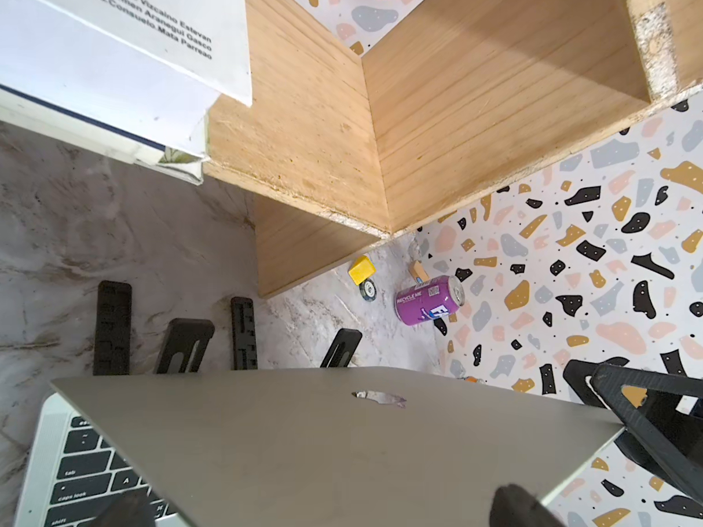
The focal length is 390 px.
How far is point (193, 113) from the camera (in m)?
0.169
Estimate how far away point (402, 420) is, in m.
0.199
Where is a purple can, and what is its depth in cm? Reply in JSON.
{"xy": [434, 298], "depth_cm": 65.9}
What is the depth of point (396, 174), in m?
0.373
